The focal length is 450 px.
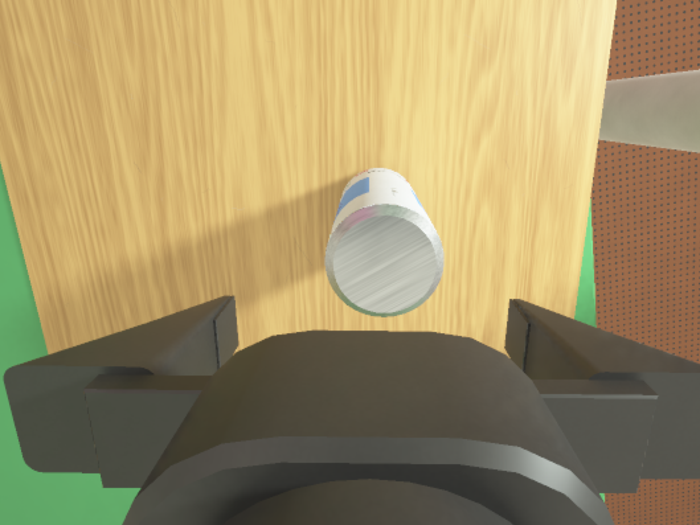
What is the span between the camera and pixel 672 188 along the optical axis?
1151 mm

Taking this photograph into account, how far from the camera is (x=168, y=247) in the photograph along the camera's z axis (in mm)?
340

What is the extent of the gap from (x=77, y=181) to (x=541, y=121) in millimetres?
326

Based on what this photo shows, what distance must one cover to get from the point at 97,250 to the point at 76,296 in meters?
0.04

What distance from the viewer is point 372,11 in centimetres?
28.2

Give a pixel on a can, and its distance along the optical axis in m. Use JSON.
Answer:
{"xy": [383, 246], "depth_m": 0.193}

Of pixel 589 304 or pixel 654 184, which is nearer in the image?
pixel 589 304

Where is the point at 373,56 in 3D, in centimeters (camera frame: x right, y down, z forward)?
(1.6, -13.5, 29.1)

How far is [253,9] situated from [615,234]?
1210 mm

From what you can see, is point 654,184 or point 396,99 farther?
point 654,184

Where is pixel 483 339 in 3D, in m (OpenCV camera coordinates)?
(0.107, 0.061, 0.354)

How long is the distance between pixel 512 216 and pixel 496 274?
46mm

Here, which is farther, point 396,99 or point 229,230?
point 229,230

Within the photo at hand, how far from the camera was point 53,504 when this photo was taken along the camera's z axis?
1.397 feet

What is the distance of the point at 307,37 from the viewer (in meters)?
0.29

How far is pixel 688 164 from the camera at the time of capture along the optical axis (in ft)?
3.71

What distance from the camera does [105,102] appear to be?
30.8 centimetres

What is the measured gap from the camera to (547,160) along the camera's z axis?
0.31m
